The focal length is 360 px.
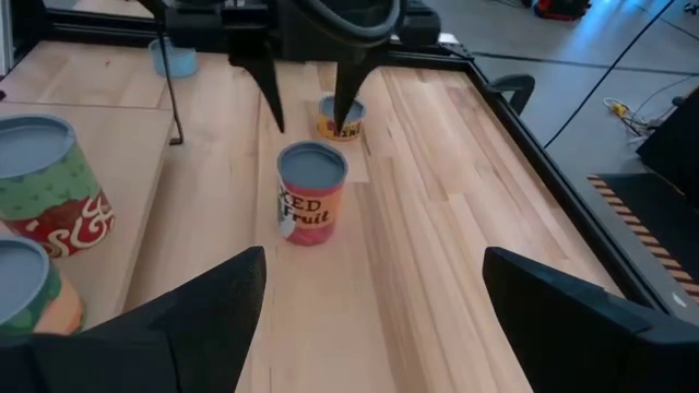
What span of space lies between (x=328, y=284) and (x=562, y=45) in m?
3.98

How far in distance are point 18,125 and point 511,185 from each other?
0.51 m

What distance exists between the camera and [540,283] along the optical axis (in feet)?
0.28

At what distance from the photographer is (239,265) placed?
89mm

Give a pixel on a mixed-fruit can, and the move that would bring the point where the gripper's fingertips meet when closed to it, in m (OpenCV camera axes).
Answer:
(311,194), offset (-0.041, -0.023, 0.202)

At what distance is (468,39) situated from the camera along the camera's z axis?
3083 mm

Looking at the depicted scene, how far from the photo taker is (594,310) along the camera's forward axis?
0.07m

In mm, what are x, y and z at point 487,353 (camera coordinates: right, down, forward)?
(128, 140, 324)

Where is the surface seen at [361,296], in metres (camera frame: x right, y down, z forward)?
(0.014, 0.091, 0.335)

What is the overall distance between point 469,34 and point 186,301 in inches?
142.48

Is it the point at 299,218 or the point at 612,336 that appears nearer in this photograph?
the point at 612,336

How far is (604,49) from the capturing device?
11.406ft

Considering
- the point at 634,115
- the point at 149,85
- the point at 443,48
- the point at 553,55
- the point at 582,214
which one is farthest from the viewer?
the point at 553,55

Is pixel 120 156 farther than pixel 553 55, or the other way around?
pixel 553 55

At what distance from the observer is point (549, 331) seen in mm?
82

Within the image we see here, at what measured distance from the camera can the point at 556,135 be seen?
2174mm

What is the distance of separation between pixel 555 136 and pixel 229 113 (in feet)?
7.31

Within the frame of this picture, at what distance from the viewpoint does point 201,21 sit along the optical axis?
8.82 inches
